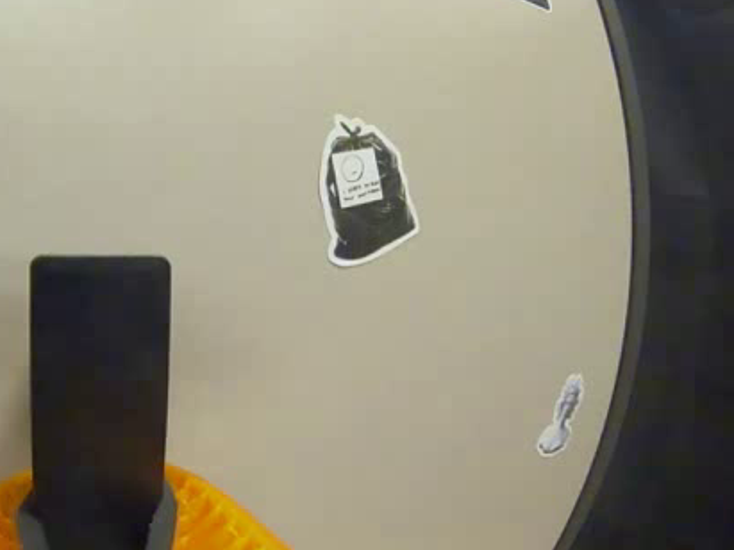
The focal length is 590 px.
<question>quick check: the dark upright door handle at pixel x=100, y=391 or the surface at x=291, y=74 closer to cam?</question>
<answer>dark upright door handle at pixel x=100, y=391</answer>
<question>Need depth of the surface at x=149, y=288 from the camera. Give it in cm. Number only.</question>
<answer>11.3</answer>
<question>Work out how far the surface at x=447, y=91 is from the camera's viewpoint. Give it in cm. Number only.</question>
<answer>22.1</answer>
<question>Camera distance of the surface at x=95, y=90 in cm? Number only.</question>
<answer>13.8</answer>
<question>Please identify which of the surface at x=509, y=165 and the surface at x=143, y=354 is nearest the camera.</question>
<answer>surface at x=143, y=354</answer>
